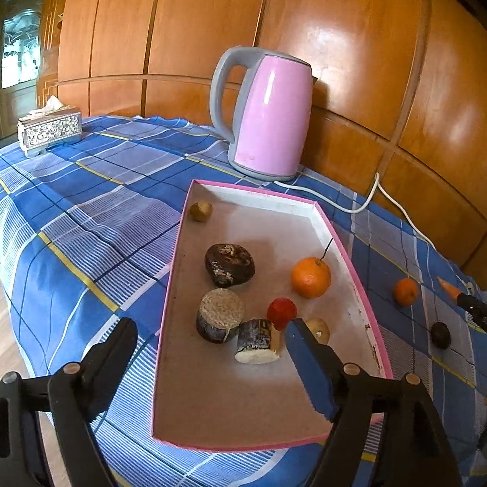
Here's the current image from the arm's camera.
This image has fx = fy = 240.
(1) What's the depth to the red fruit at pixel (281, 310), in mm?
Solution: around 183 mm
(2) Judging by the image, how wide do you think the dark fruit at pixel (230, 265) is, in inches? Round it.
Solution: around 2 in
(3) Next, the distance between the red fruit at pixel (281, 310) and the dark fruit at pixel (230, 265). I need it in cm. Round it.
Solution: around 6 cm
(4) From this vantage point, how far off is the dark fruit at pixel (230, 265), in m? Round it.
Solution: around 0.21 m
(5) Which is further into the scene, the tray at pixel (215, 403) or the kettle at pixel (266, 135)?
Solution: the kettle
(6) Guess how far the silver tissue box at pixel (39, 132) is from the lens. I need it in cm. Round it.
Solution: around 40 cm
